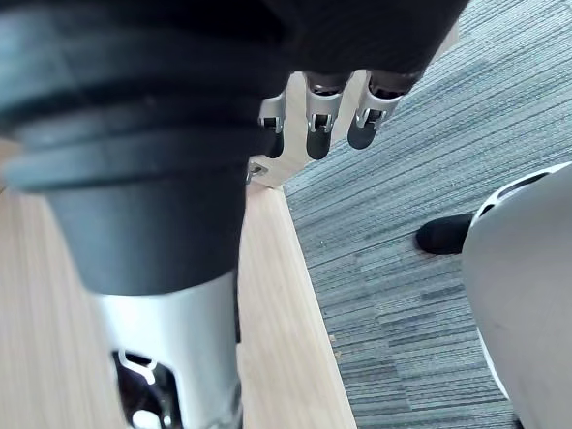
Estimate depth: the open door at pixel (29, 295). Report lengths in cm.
34.5
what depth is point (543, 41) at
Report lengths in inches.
20.2
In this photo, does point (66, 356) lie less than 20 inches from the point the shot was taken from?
Yes
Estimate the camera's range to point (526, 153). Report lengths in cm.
51.0
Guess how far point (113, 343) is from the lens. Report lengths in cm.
6.0
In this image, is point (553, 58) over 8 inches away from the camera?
Yes
